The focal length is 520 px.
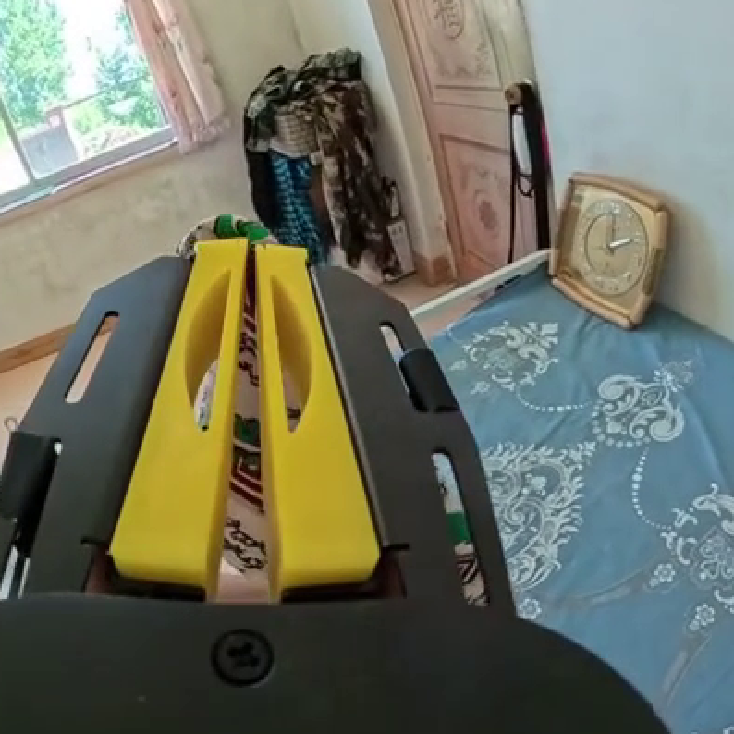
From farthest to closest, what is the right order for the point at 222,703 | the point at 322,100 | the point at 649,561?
1. the point at 322,100
2. the point at 649,561
3. the point at 222,703

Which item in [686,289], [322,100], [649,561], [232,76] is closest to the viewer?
[649,561]

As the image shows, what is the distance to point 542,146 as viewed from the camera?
168.6 cm

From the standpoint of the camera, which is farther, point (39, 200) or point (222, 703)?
point (39, 200)

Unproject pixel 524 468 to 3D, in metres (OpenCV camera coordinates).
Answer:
(0.370, 0.241, 1.210)

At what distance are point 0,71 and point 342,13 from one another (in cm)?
252.1

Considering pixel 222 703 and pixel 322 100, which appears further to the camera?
pixel 322 100

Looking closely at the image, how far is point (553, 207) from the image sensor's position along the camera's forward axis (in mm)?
1790

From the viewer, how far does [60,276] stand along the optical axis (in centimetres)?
330.1

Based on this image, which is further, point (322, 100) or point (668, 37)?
point (322, 100)

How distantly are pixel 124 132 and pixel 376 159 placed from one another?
1883mm

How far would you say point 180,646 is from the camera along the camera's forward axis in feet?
0.162

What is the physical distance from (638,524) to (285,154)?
2563 millimetres

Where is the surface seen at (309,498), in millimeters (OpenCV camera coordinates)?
(-8, 18, 72)

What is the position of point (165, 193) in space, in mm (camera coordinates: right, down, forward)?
(-1418, -1221, 3320)

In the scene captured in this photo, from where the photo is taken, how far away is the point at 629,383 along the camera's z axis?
131.9cm

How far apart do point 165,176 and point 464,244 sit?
6.982 ft

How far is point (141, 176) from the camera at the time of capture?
3203 mm

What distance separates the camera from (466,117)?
2.155m

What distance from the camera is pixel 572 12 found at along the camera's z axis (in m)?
1.231

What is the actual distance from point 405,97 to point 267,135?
0.831m

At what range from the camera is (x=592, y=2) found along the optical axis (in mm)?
1150

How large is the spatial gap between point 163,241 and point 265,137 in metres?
1.228
